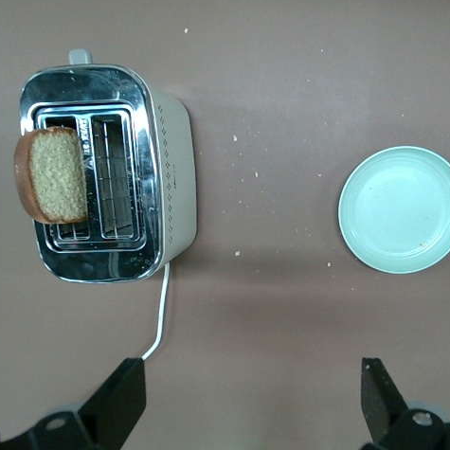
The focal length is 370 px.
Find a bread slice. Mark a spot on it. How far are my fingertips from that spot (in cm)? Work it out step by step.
Where the fingertips would meet: at (254, 365), depth ≈ 16.4 cm
Bread slice: at (48, 156), depth ≈ 38.3 cm
Ahead = object depth − fingertip depth = 38.3 − 16.4 = 21.9 cm
Right of the fingertips ≈ -23.1 cm
Down from the fingertips ≈ -13.6 cm
Distance = √(ahead² + right² + down²) = √(21.9² + (-23.1)² + (-13.6)²) = 34.6 cm
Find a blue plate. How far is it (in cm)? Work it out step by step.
Pixel: (402, 208)
Edge pixels: (356, 256), (448, 164)
Span in the image = √((448 − 356)² + (256 − 164)²) = 130 px
True span ≈ 19.7 cm
Depth = focal length × true span / span in the image = 370 × 19.7 / 130 = 56.1 cm
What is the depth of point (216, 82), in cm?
56.4
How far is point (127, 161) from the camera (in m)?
0.404
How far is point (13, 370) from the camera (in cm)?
64.8
